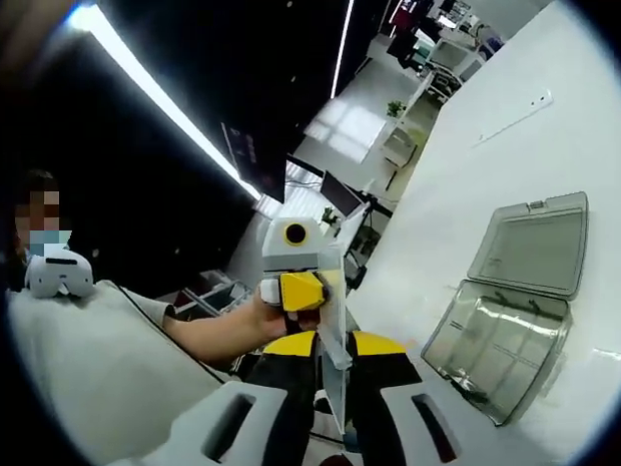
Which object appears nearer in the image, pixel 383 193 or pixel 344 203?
pixel 344 203

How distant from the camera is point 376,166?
14.867 feet

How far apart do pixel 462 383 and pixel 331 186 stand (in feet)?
3.18

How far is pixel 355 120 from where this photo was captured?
4.46 metres

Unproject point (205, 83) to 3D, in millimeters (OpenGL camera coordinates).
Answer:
(-1340, 1846, -1892)

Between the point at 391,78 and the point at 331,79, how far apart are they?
1613 millimetres

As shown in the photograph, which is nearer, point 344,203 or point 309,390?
point 309,390

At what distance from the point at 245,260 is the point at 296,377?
192.16 inches

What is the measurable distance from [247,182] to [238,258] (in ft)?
12.47

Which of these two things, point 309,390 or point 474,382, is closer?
point 309,390

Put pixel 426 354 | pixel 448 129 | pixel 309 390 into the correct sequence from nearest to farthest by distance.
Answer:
pixel 309 390
pixel 426 354
pixel 448 129

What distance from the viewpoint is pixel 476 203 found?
320mm

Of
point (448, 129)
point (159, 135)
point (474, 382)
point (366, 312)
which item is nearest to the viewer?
point (474, 382)

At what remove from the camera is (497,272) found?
17.7 cm

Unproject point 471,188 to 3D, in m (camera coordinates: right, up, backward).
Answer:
(0.349, 0.100, -0.356)

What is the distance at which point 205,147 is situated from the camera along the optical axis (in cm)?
177.2

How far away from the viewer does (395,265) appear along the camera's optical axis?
1.854 ft

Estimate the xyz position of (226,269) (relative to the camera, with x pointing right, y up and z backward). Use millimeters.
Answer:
(-2014, -850, -4732)

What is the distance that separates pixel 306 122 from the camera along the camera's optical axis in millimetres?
4645

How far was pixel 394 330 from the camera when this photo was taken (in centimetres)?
38.1

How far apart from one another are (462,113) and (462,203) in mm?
513

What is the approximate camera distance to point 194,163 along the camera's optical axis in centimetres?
263.8

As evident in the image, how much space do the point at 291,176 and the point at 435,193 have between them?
4300 mm
